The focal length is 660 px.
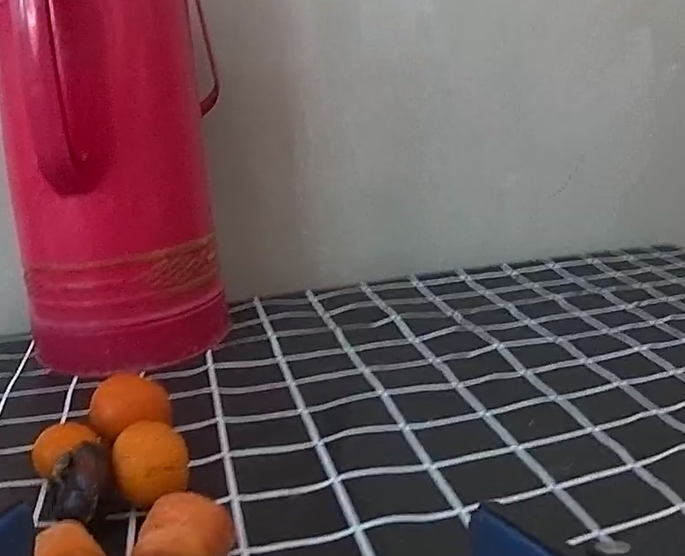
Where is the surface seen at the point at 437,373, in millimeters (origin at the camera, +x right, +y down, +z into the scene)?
(58, 57, 403)

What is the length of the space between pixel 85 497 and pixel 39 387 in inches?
7.48

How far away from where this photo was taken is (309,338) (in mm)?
467

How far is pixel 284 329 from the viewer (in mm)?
486

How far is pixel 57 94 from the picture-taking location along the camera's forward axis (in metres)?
0.348

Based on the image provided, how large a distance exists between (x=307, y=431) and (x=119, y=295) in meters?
0.163

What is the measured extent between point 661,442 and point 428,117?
0.381 metres

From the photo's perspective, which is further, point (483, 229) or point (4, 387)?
point (483, 229)

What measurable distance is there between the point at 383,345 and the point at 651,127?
0.435 metres

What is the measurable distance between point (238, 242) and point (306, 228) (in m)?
0.061

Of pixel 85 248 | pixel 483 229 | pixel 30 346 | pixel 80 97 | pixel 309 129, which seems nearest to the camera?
pixel 80 97

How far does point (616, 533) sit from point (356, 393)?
0.587 feet

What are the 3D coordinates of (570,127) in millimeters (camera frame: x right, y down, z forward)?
(232, -154, 640)

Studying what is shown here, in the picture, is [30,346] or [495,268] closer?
[30,346]

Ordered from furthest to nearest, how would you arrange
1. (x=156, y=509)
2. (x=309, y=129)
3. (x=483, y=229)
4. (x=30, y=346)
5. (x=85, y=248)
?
(x=483, y=229) > (x=309, y=129) > (x=30, y=346) > (x=85, y=248) > (x=156, y=509)

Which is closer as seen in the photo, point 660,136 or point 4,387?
point 4,387

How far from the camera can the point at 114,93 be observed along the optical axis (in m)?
0.384

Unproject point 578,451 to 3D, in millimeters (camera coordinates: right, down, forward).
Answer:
(117, 81, 304)

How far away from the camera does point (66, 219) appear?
39.9 cm

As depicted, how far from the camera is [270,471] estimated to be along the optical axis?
0.991ft

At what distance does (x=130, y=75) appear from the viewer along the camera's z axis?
389 mm

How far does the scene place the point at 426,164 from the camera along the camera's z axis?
23.93 inches

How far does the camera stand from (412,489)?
0.282 metres
